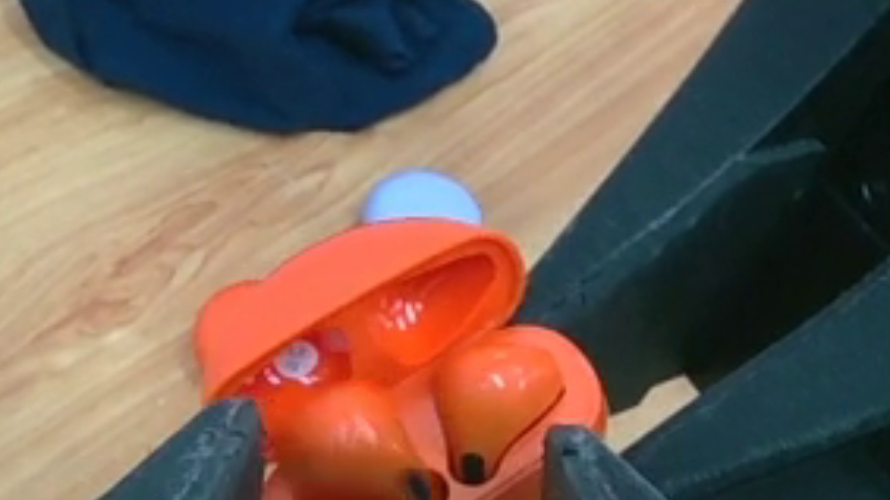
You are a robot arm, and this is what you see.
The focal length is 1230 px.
How wide do my fingers need to spread to hold the orange earbud at column 501, row 382, in inches? Reply in plain English.
=> Looks like 0.6in.
Roughly how far is the orange earbud at column 501, row 382 from the orange charging case at column 375, row 297 in the actual scene, in inches? Reply in plain English.
=> Looks like 0.7in.
